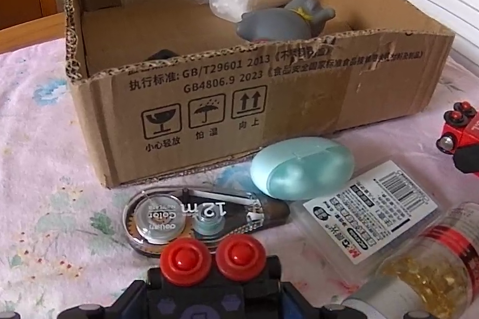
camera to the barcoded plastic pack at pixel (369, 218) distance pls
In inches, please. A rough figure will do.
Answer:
8 in
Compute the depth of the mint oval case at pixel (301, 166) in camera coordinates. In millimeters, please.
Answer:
199 mm
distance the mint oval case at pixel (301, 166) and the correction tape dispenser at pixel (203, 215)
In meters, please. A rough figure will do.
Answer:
0.06 m
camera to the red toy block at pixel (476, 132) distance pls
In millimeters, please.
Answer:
208 mm
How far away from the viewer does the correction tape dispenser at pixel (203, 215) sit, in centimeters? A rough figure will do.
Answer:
20 cm
